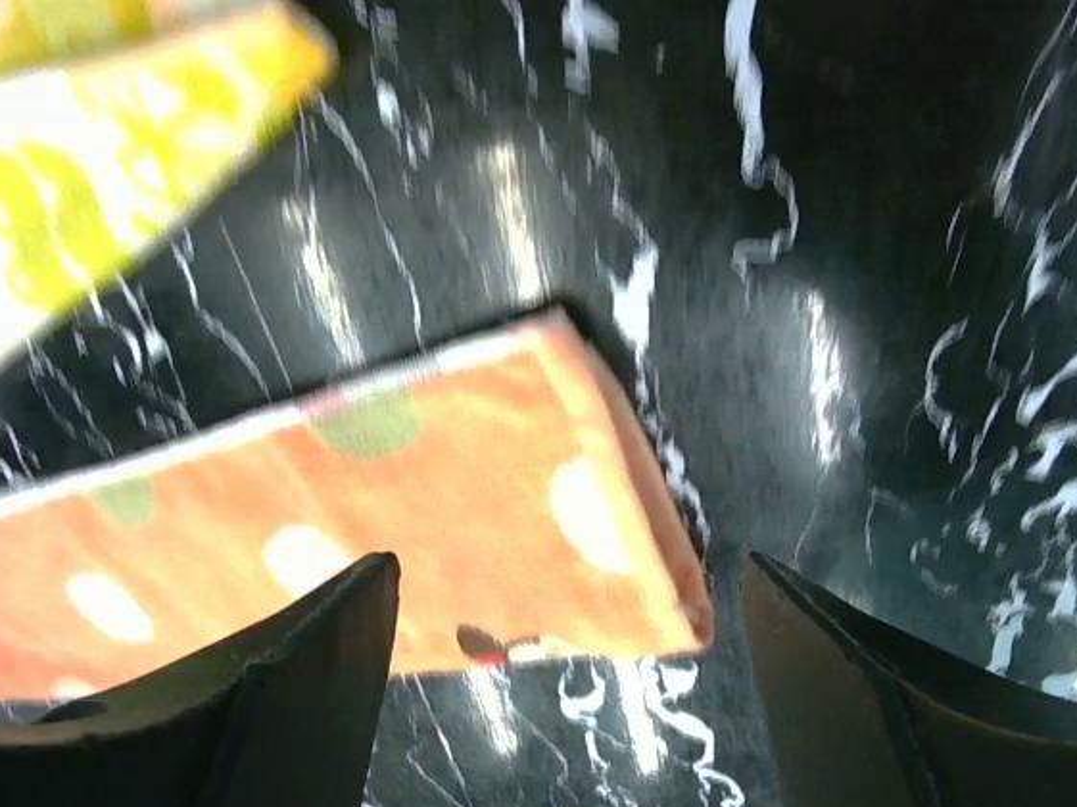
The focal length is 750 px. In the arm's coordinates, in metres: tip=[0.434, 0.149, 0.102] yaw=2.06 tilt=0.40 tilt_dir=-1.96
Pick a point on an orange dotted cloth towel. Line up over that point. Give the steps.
Orange dotted cloth towel: pixel (494, 462)
Where the gripper would land: (650, 373)
Offset right in the image ~ -0.050 m
Offset up in the image ~ -0.037 m
Image right, in the arm's axes = (cos(yaw), sin(yaw)) = (cos(2.06), sin(2.06)) = (-0.470, 0.883)
Image up, in the arm's axes = (-sin(yaw), cos(yaw)) = (-0.883, -0.470)
Move = offset right * image right + offset up * image up = -0.050 * (-0.470, 0.883) + (-0.037) * (-0.883, -0.470) = (0.056, -0.027) m
New position = tip + move = (0.434, 0.149) + (0.056, -0.027) = (0.490, 0.122) m
Length of the move = sqrt(0.056**2 + (-0.027)**2) = 0.062 m
Lined up to begin with (within 0.02 m)? 0.062 >= 0.02, so no
